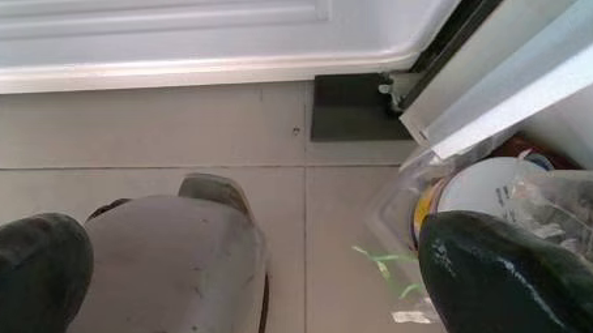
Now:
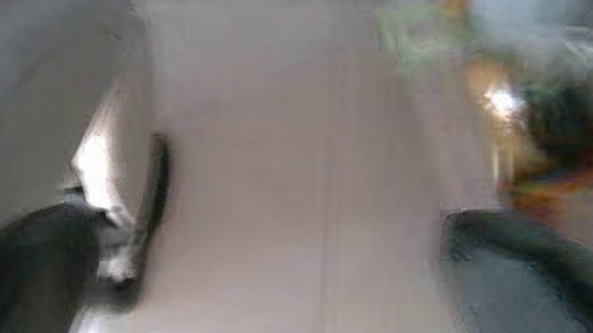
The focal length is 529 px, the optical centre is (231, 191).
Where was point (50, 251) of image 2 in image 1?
on the gripper
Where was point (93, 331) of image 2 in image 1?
out of view
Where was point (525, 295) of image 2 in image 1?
on the gripper
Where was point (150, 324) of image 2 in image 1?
out of view
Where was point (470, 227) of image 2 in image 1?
on the gripper
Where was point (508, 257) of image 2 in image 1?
on the gripper
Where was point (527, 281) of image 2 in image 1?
on the gripper
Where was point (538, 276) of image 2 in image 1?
on the gripper
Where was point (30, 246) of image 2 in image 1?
on the gripper
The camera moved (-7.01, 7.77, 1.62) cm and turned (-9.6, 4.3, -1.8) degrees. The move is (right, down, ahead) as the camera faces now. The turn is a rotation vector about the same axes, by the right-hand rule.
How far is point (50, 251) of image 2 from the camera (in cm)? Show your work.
Match in image 1: it moves with the camera, so can't triangulate
Depth ≈ 7.9 cm
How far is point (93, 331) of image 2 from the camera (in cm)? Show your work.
Match in image 1: out of view, so can't triangulate
Depth ≈ 57.9 cm
